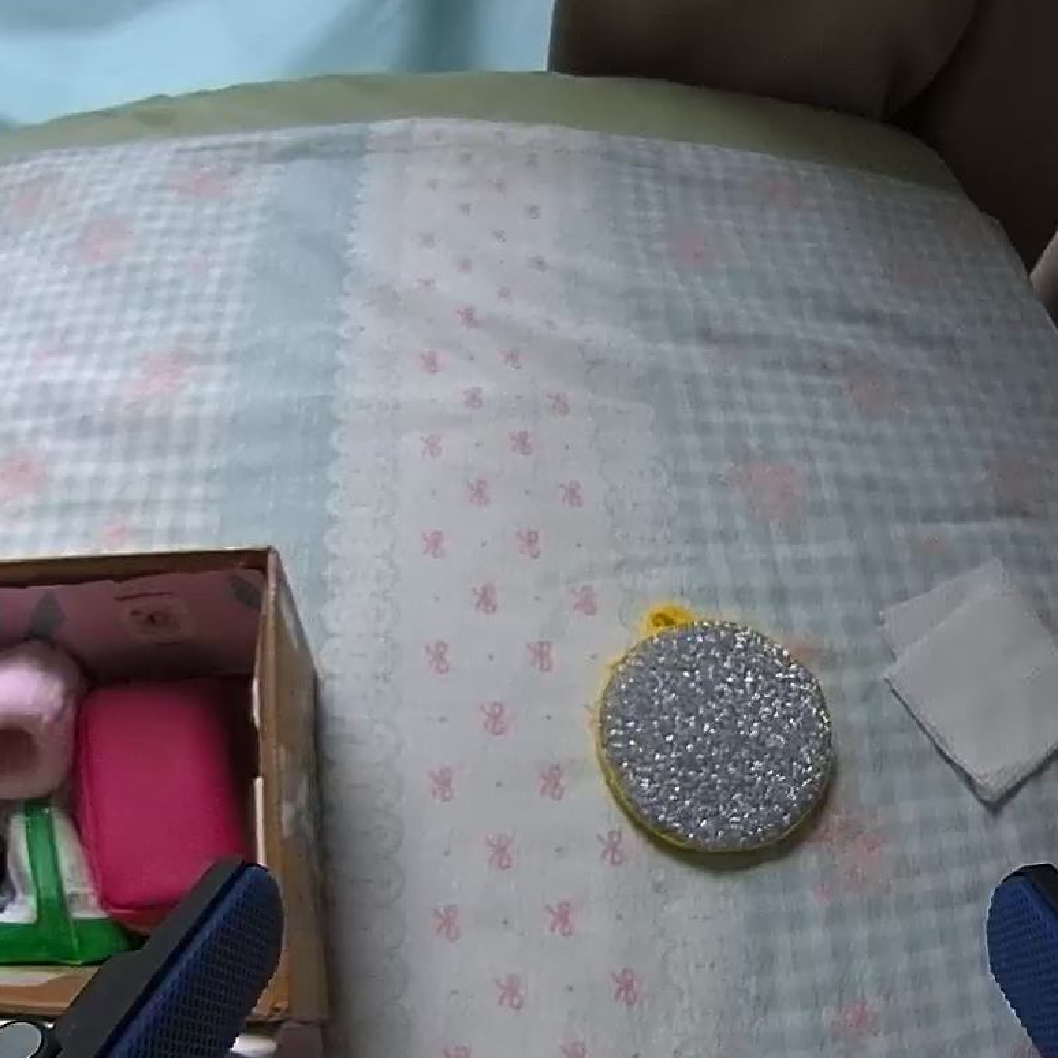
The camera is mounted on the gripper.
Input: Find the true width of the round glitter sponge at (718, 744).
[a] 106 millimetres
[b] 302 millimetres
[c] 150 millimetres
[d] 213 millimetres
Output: [a] 106 millimetres
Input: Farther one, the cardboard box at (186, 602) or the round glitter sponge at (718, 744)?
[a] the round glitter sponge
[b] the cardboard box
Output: [a] the round glitter sponge
